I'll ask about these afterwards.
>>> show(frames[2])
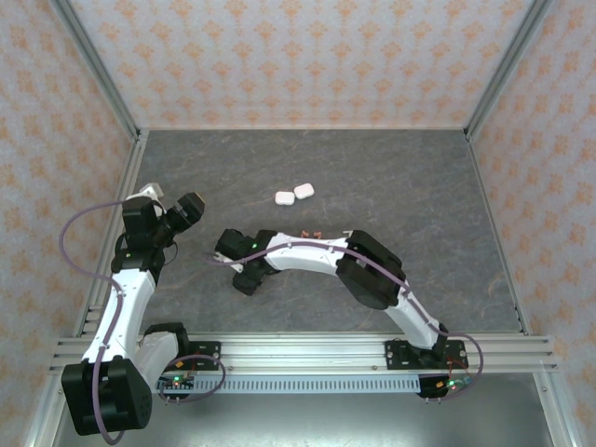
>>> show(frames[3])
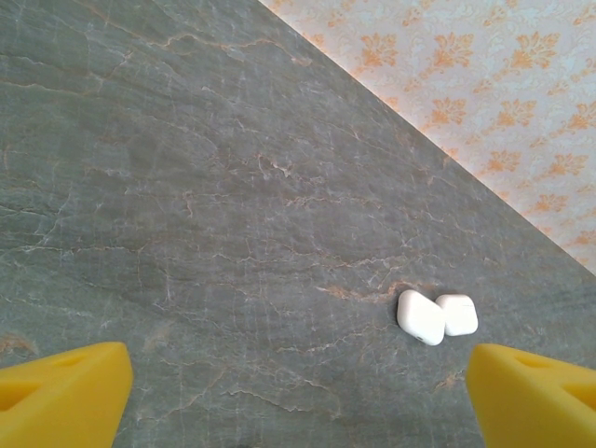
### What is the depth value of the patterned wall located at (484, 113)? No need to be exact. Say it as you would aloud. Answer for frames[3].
Fifty-four centimetres.

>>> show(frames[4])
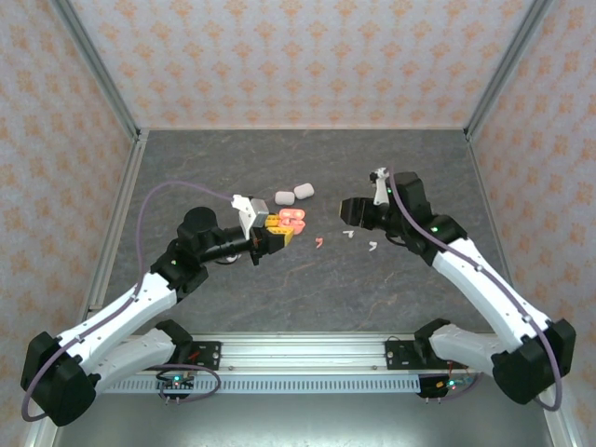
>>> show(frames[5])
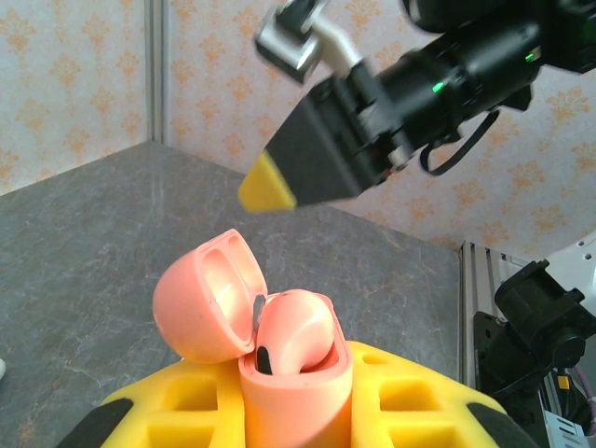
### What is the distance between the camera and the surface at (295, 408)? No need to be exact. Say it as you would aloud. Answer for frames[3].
Twenty-seven centimetres.

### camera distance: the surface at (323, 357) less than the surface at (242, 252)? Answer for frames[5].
Yes.

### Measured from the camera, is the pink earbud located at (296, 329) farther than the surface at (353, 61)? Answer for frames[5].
No.

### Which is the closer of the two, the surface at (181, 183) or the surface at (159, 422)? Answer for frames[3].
The surface at (159, 422).

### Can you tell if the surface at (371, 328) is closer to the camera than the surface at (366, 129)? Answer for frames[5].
No.

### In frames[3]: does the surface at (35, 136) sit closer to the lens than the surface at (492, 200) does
Yes.

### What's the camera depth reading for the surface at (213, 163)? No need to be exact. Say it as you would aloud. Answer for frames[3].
Thirty-one centimetres.

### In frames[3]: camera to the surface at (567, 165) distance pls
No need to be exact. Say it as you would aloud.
Fifty-eight centimetres.

